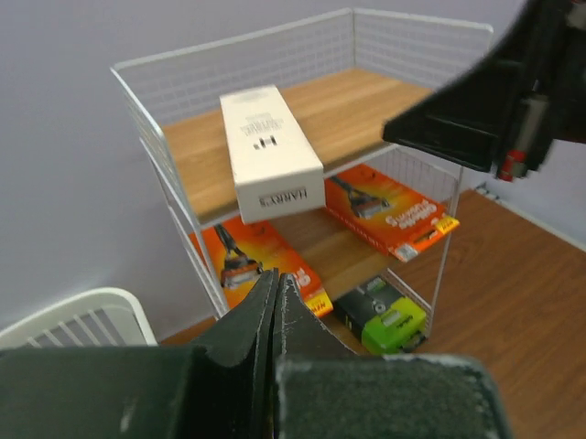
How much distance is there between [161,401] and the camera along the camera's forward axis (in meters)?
0.031

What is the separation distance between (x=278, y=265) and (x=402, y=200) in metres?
0.185

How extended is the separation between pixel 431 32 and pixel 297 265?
0.928 feet

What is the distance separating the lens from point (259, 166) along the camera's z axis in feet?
0.749

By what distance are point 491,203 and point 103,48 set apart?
33.15 inches

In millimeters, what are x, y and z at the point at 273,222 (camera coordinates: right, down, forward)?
(-36, 0, 498)

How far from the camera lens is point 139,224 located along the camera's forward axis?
53.7cm

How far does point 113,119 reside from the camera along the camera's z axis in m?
0.447

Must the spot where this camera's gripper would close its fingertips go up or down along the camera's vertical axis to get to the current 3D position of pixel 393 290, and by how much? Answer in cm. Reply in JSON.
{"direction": "down", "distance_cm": 9.2}

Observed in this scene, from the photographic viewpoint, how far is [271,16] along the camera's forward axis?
478 mm

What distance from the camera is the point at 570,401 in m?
0.510

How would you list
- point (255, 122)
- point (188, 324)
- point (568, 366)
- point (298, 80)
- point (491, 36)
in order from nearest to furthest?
point (255, 122) → point (491, 36) → point (298, 80) → point (568, 366) → point (188, 324)

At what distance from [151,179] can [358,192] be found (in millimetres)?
295

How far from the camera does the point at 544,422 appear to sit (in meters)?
0.492

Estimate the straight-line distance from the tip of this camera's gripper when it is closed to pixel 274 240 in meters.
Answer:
0.293

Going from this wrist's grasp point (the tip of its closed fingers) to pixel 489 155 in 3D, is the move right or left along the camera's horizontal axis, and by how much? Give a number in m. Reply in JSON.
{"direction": "right", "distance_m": 0.126}

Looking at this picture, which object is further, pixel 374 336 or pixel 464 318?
pixel 464 318

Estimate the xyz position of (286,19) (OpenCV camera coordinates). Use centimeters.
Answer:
(-1.8, -28.0, 48.9)

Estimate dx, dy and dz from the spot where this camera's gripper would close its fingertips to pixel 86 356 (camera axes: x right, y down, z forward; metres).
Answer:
(-0.012, -0.012, -0.115)

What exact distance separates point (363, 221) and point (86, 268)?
16.33 inches

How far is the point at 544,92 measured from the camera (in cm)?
18.1

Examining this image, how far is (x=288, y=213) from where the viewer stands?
9.52 inches

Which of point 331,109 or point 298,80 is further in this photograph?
point 298,80

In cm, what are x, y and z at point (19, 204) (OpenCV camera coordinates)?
(-35.1, -2.3, 44.3)

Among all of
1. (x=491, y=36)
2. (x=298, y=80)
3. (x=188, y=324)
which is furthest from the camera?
(x=188, y=324)

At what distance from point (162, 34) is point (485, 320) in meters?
0.666
